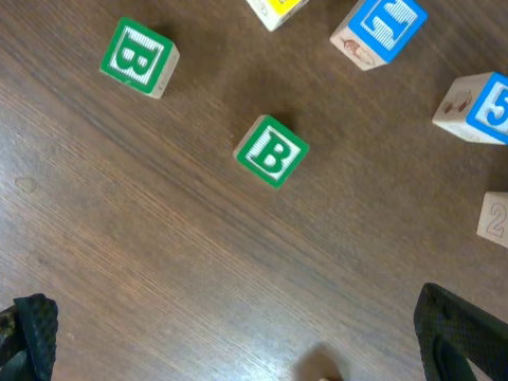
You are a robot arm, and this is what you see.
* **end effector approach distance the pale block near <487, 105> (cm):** 11.6
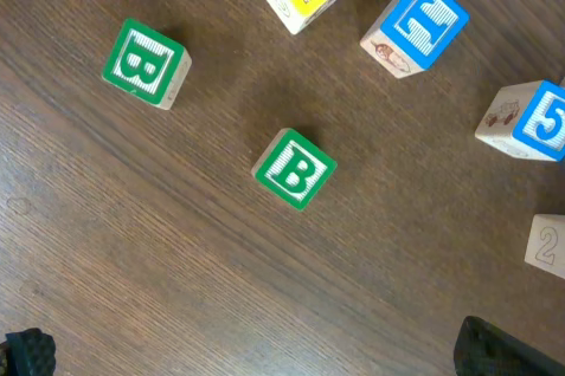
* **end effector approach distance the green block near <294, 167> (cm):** 10.7
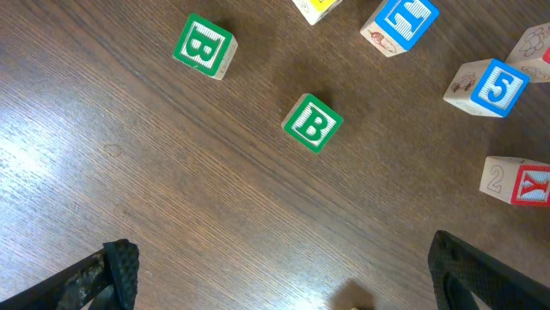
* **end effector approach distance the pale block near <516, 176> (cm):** 10.1
